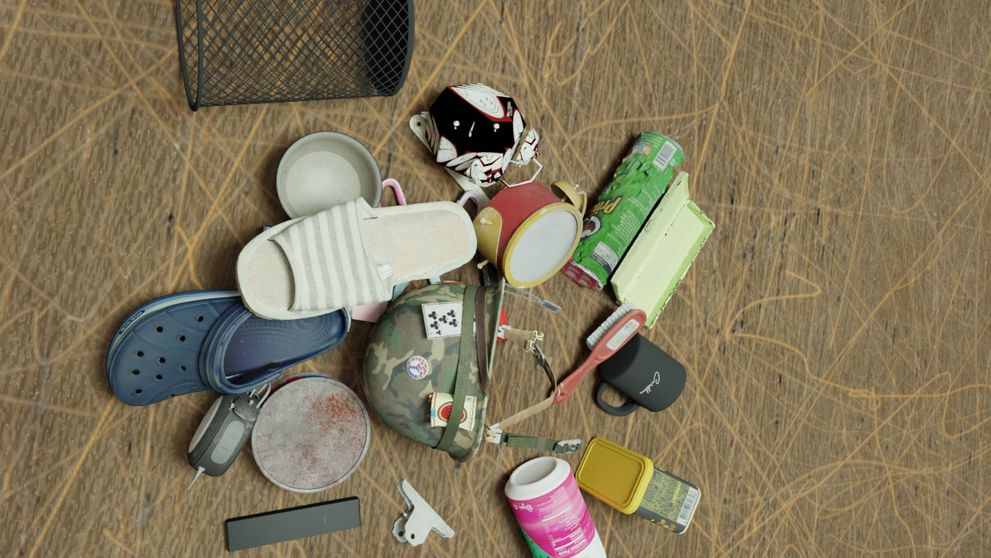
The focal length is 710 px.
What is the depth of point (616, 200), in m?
0.906
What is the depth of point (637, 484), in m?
0.896
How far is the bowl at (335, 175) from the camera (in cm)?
80.4
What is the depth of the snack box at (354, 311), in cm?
81.6
